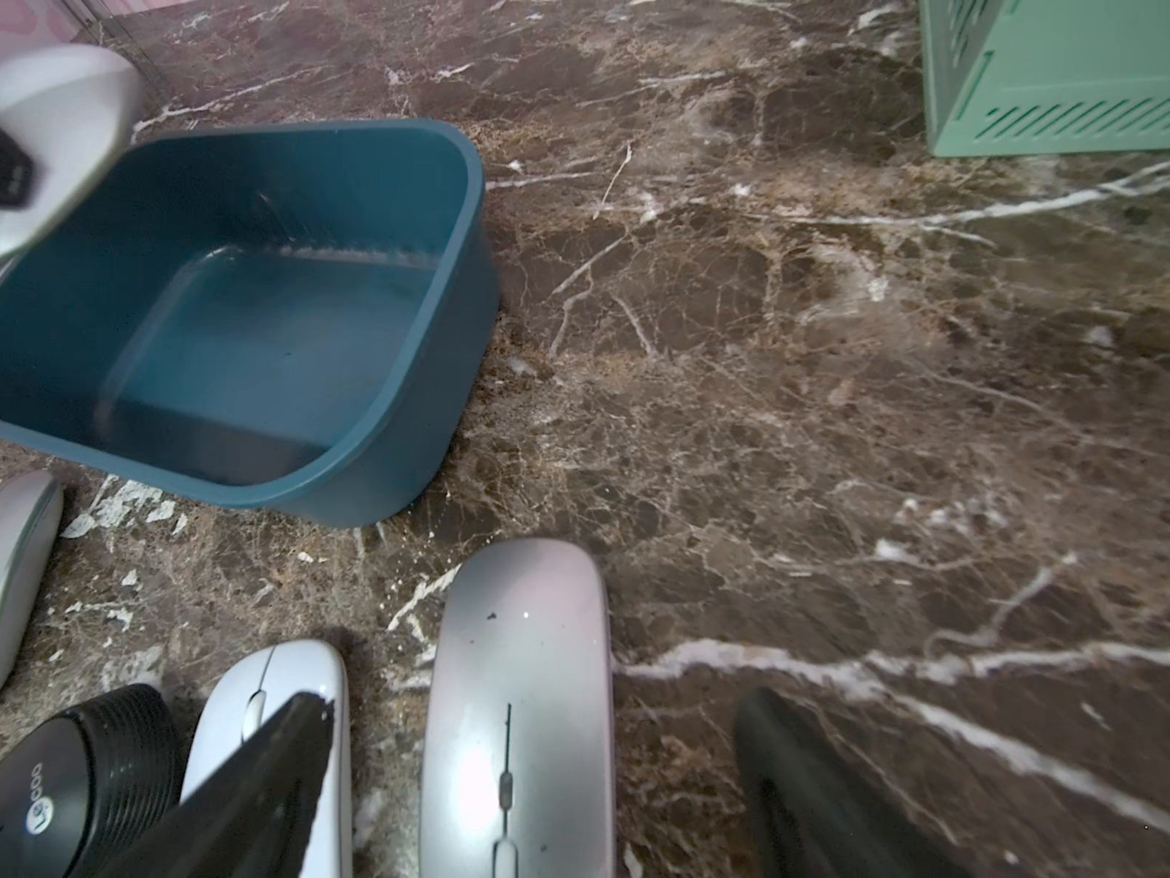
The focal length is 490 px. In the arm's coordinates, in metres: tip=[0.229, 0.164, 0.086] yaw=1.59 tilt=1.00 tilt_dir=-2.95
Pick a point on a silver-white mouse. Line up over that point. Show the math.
Silver-white mouse: pixel (518, 748)
Going straight down, the gripper lands at: (575, 727)
Gap right in the image ≈ -0.016 m
Gap up in the image ≈ -0.005 m
Image right, in the arm's axes = (cos(yaw), sin(yaw)) = (cos(1.59), sin(1.59)) = (-0.019, 1.000)
Image up, in the arm's axes = (-sin(yaw), cos(yaw)) = (-1.000, -0.019)
Move = gap right × image right + gap up × image up = -0.016 × (-0.019, 1.000) + (-0.005) × (-1.000, -0.019) = (0.005, -0.016) m
Target = tip + move = (0.229, 0.164) + (0.005, -0.016) = (0.234, 0.148) m
Distance to move = √(0.005² + (-0.016)²) = 0.017 m
Lined up already (within 0.02 m)? 0.017 < 0.02, so yes
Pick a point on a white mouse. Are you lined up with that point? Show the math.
White mouse: pixel (303, 666)
Going straight down, the gripper lands at: (575, 727)
Gap right in the image ≈ -0.097 m
Gap up in the image ≈ 0.017 m
Image right, in the arm's axes = (cos(yaw), sin(yaw)) = (cos(1.59), sin(1.59)) = (-0.019, 1.000)
Image up, in the arm's axes = (-sin(yaw), cos(yaw)) = (-1.000, -0.019)
Move = gap right × image right + gap up × image up = -0.097 × (-0.019, 1.000) + 0.017 × (-1.000, -0.019) = (-0.015, -0.097) m
Target = tip + move = (0.229, 0.164) + (-0.015, -0.097) = (0.214, 0.067) m
Distance to move = √((-0.015)² + (-0.097)²) = 0.098 m
Lined up (within 0.02 m)? 0.098 ≥ 0.02, so no
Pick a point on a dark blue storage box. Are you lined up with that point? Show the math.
Dark blue storage box: pixel (230, 342)
Going straight down, the gripper lands at: (575, 727)
Gap right in the image ≈ -0.191 m
Gap up in the image ≈ 0.178 m
Image right, in the arm's axes = (cos(yaw), sin(yaw)) = (cos(1.59), sin(1.59)) = (-0.019, 1.000)
Image up, in the arm's axes = (-sin(yaw), cos(yaw)) = (-1.000, -0.019)
Move = gap right × image right + gap up × image up = -0.191 × (-0.019, 1.000) + 0.178 × (-1.000, -0.019) = (-0.174, -0.194) m
Target = tip + move = (0.229, 0.164) + (-0.174, -0.194) = (0.055, -0.030) m
Distance to move = √((-0.174)² + (-0.194)²) = 0.261 m
Lined up (within 0.02 m)? 0.261 ≥ 0.02, so no
